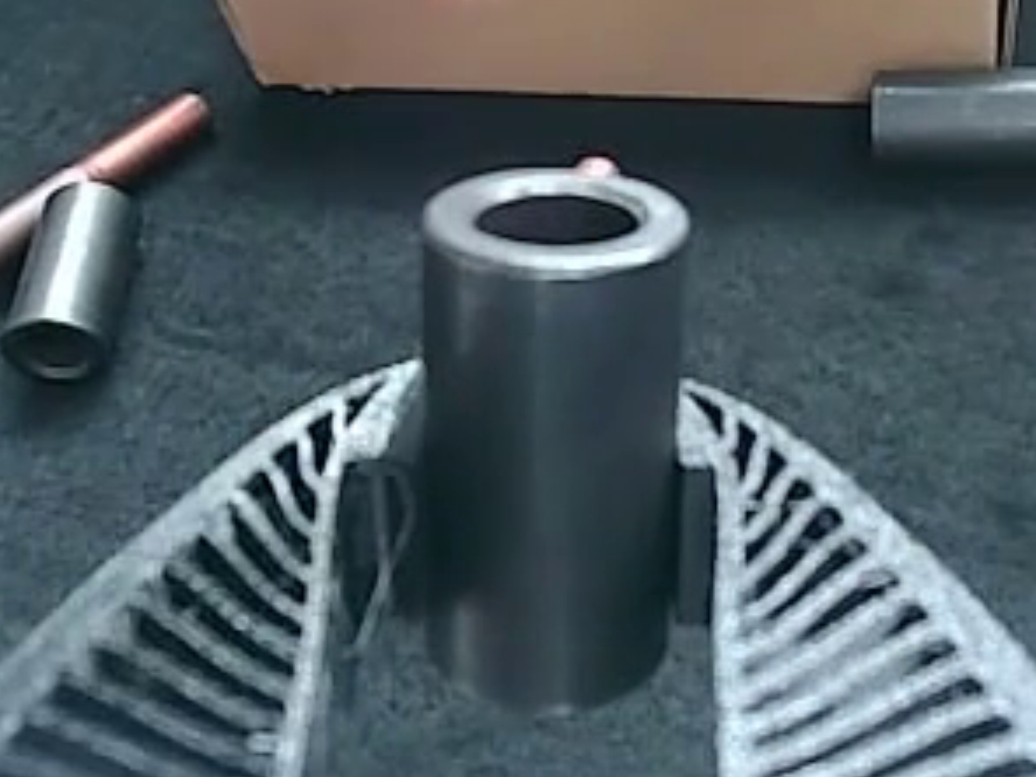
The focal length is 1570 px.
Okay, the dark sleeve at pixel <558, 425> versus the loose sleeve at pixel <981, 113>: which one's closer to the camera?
The dark sleeve is closest.
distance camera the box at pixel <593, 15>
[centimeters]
The camera is 29.0 cm from the box at pixel <593, 15>.
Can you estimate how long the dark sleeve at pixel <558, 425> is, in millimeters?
My estimate is 43 mm.
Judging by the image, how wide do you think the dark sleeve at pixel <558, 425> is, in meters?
Around 0.019 m across.
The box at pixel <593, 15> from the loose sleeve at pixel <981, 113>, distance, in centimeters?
Looks like 7.2 cm.
